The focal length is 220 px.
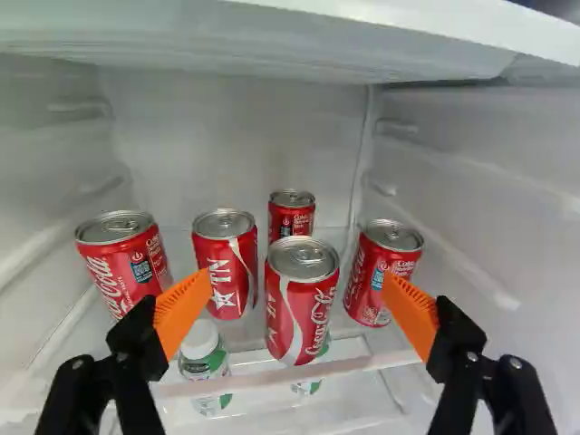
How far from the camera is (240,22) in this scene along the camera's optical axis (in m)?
0.080

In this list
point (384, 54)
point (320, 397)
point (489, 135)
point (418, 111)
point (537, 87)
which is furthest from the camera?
point (320, 397)

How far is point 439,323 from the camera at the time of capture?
11.7 cm

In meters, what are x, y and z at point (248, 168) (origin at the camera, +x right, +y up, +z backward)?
(-0.082, 0.096, -0.355)

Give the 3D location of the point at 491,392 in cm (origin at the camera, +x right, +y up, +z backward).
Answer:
(9.1, -7.9, -9.9)

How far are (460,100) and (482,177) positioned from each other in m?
0.080

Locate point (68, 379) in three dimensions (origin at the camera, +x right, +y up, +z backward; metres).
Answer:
(-0.099, -0.066, -0.089)

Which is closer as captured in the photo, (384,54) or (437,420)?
(437,420)

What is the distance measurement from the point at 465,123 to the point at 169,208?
41.2 cm

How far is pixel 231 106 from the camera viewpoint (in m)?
0.311

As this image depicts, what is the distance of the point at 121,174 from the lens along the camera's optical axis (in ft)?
1.003

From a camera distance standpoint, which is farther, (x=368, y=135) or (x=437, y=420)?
(x=368, y=135)

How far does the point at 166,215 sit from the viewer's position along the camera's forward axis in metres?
0.365

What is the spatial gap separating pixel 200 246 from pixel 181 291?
48mm

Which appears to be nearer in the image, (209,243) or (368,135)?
(209,243)

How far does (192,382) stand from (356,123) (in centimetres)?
38.8

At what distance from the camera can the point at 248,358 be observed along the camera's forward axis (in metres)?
0.352

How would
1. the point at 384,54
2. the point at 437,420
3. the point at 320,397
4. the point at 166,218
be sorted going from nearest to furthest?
the point at 437,420
the point at 384,54
the point at 320,397
the point at 166,218

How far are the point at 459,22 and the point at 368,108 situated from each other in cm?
28.7

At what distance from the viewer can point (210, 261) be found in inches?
7.34

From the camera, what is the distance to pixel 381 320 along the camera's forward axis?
0.727ft

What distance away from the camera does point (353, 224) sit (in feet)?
1.394

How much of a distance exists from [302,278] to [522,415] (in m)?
0.113
